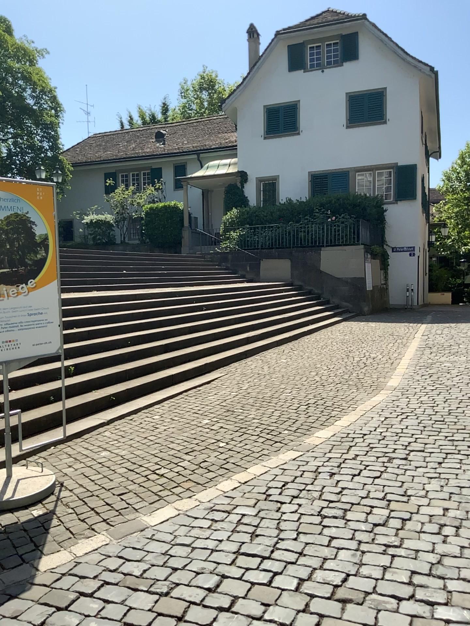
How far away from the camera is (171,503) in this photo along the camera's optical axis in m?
3.66

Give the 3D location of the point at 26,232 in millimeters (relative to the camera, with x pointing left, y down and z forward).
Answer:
(1547, -584, 3865)

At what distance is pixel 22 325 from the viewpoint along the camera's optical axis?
387cm

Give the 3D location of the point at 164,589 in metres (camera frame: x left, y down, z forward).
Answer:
(0.36, 1.39, 2.61)

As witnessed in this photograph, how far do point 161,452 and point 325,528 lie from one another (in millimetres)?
1741

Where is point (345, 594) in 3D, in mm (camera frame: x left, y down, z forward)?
(-528, 1370, 2525)

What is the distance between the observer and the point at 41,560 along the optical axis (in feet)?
9.72

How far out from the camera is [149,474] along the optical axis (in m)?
4.09

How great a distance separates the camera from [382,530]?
3.10m

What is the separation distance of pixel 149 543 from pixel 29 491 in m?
1.11

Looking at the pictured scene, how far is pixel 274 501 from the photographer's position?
3604 mm

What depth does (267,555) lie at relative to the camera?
2893 millimetres

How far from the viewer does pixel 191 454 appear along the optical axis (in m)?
4.43

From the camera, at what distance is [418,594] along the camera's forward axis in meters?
2.49
